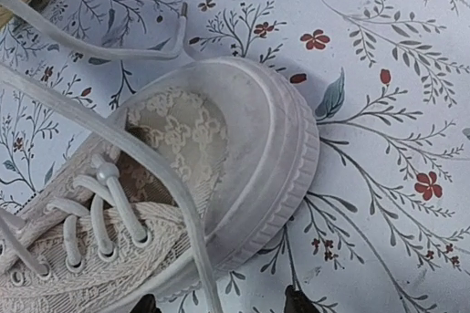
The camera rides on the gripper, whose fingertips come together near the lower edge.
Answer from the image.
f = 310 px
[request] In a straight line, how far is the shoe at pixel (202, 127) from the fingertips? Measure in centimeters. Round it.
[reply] approx. 7cm
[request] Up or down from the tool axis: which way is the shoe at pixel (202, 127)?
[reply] up
